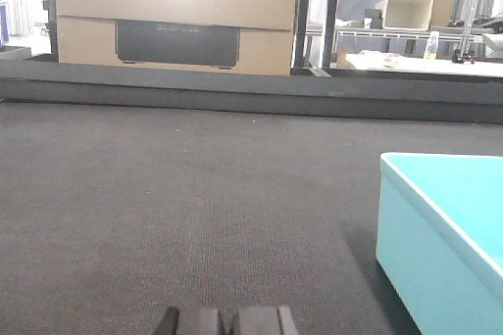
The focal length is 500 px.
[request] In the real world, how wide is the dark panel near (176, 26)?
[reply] approx. 73 mm
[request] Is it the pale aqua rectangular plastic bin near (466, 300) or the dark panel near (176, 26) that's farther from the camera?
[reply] the dark panel
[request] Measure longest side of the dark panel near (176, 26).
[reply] approx. 237 mm
